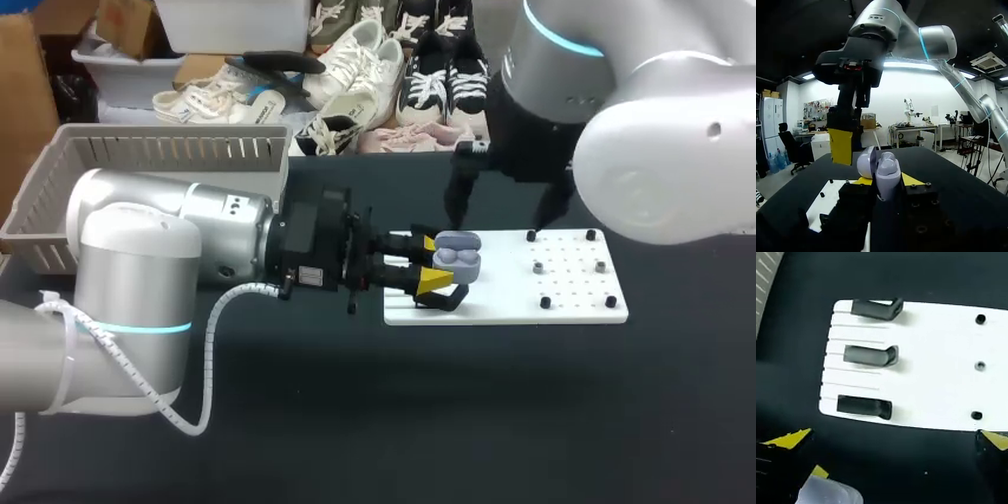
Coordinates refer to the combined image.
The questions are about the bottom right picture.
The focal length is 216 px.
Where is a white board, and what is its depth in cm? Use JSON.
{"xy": [932, 367], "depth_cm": 26.2}
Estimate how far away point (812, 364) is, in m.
0.29
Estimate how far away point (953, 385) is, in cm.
25.4
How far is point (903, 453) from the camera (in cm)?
25.3
